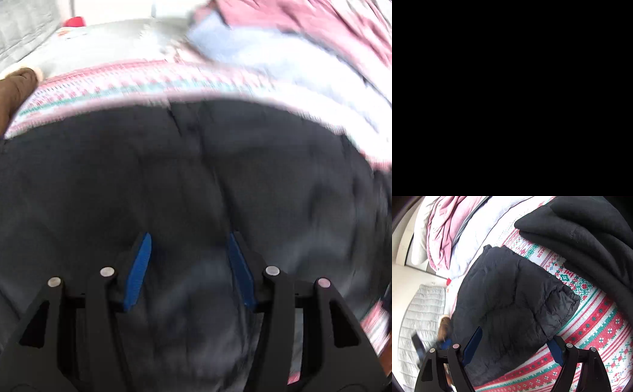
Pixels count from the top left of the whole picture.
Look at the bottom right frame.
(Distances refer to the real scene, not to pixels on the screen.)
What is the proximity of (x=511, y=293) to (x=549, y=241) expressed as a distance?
0.10m

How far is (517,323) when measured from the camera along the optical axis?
0.13 metres

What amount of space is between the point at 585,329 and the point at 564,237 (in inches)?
4.56

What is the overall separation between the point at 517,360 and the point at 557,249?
173 mm

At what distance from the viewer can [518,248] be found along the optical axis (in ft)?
0.67

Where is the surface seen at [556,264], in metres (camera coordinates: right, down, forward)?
(0.070, -0.059, 0.132)

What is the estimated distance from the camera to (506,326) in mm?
144

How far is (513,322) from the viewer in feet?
0.46

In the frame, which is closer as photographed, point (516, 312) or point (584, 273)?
point (584, 273)

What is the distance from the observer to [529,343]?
0.11 metres

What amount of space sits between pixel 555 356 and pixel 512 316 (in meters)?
0.09

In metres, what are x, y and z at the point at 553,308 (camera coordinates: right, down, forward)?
(0.047, 0.009, 0.102)

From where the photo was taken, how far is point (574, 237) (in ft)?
0.21

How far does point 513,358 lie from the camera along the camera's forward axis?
0.13m

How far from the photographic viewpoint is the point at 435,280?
4.781 feet

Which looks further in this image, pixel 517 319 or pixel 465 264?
pixel 465 264

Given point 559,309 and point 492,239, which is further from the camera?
point 492,239
